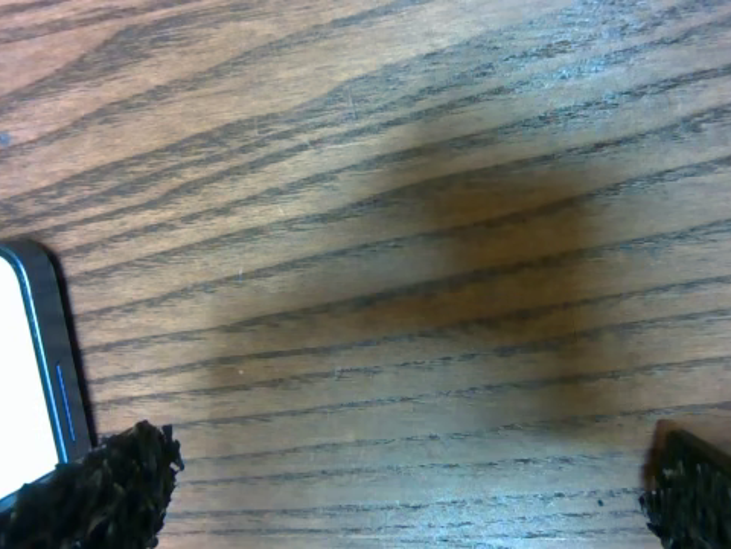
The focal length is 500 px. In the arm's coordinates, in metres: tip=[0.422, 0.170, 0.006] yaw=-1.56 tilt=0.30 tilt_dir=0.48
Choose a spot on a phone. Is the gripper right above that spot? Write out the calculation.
Phone: pixel (14, 429)
Spot straight below the gripper: (427, 426)
Gap right in the picture ≈ -0.094 m
Gap up in the picture ≈ -0.004 m
Picture right, in the arm's axes = (cos(yaw), sin(yaw)) = (cos(-1.56), sin(-1.56)) = (0.011, -1.000)
Picture up, in the arm's axes = (-sin(yaw), cos(yaw)) = (1.000, 0.011)
Move = gap right × picture right + gap up × picture up = -0.094 × (0.011, -1.000) + (-0.004) × (1.000, 0.011) = (-0.005, 0.094) m
New position = tip + move = (0.422, 0.170) + (-0.005, 0.094) = (0.417, 0.264) m
Length of the move = √((-0.005)² + 0.094²) = 0.094 m
Lined up (within 0.02 m)? 0.094 ≥ 0.02, so no
